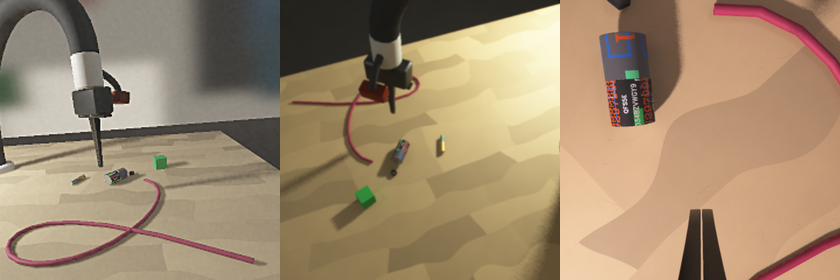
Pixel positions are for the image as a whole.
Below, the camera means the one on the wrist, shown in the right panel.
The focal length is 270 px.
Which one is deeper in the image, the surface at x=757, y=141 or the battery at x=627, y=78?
the surface at x=757, y=141
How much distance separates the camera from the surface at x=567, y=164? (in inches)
7.1 inches
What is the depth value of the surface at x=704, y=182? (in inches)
7.3 inches
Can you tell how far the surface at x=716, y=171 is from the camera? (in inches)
7.2 inches
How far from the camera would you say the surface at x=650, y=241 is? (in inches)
7.6 inches
